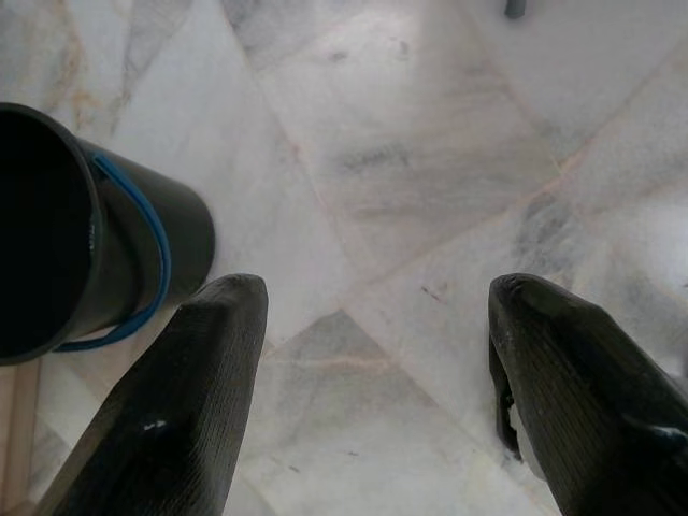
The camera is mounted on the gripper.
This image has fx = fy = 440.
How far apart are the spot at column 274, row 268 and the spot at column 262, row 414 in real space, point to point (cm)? ~24.4 centimetres
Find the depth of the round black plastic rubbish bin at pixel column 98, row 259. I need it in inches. It's 18.1 inches away.
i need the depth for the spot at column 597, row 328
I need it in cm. Somewhere near 6.8 centimetres.
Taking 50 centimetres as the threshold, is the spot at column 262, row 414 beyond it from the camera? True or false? true
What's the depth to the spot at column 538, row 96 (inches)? It's about 24.4 inches away.
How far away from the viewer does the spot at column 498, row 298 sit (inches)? Its depth is about 3.7 inches.
